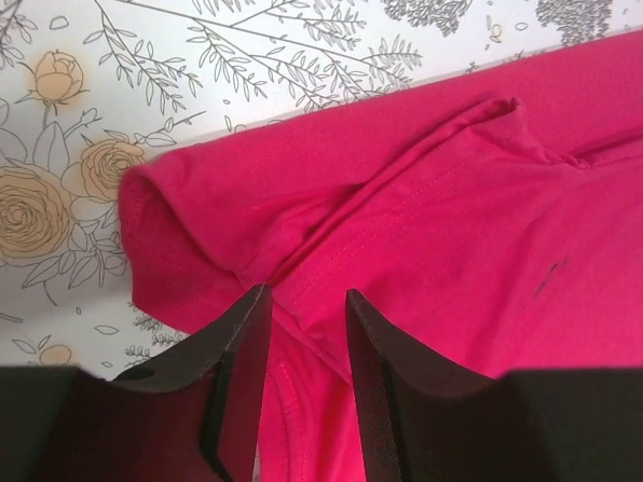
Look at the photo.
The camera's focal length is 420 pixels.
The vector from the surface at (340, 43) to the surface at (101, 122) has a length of 11 centimetres.
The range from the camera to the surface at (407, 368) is 8 centimetres.
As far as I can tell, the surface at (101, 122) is 17 centimetres from the camera.
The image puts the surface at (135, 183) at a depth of 17 centimetres.
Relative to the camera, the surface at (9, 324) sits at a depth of 17 centimetres.
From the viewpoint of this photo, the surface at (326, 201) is 20 centimetres away.
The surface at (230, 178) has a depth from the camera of 18 centimetres.
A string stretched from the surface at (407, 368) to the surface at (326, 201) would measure 13 centimetres.
